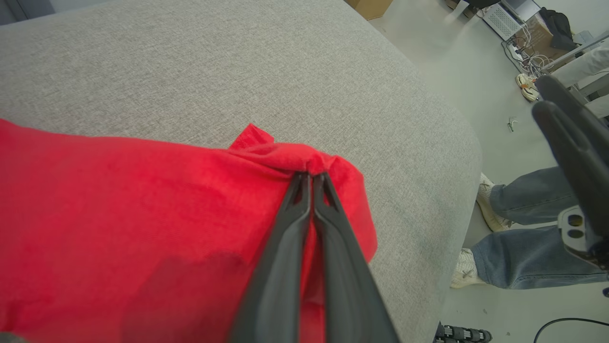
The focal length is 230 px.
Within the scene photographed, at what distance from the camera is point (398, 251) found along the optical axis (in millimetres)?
208

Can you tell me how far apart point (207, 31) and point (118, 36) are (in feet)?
0.257

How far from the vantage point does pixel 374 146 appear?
25.4 cm

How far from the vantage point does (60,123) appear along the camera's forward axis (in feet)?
0.478

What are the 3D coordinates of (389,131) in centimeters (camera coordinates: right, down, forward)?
(10.3, -3.8, 27.6)

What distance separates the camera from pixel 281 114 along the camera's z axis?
0.732 ft

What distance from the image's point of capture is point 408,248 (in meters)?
0.214

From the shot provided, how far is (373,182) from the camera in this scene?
0.230 m

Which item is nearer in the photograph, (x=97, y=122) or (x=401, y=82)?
(x=97, y=122)

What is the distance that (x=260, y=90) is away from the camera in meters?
0.227

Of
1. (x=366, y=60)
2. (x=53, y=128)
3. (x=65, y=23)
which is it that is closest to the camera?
(x=53, y=128)

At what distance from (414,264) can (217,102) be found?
0.752ft

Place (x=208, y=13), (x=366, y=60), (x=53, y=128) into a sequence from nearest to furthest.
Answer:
1. (x=53, y=128)
2. (x=208, y=13)
3. (x=366, y=60)

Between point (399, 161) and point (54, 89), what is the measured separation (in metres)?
0.305

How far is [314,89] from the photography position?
0.259 meters

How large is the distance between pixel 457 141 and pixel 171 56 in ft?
1.188

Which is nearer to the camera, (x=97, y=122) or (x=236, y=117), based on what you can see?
(x=97, y=122)

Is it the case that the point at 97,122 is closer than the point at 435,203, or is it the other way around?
the point at 97,122

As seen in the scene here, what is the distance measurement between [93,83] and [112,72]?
0.016 m

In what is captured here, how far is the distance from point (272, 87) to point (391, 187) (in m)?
0.158

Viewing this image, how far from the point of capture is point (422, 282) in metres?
0.207

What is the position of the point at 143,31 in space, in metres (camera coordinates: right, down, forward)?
(-0.143, -0.119, 0.204)

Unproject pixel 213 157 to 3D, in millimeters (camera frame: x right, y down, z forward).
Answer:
(-56, -4, 146)
